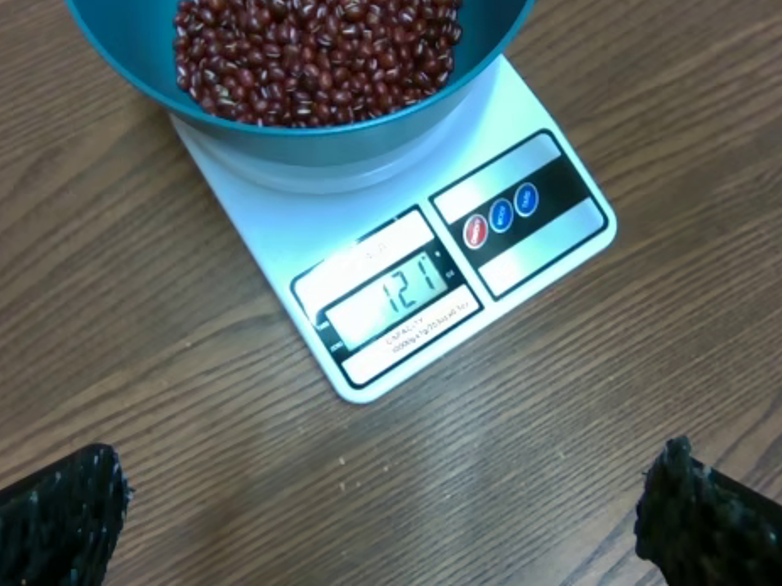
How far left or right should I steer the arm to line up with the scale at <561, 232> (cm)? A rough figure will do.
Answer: It comes to 8 cm right.
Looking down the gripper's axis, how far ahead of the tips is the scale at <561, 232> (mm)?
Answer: Around 165 mm to go.
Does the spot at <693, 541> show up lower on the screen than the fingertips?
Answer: Yes.
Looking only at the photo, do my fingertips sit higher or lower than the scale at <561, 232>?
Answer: In the photo, the fingertips appear lower than the scale at <561, 232>.
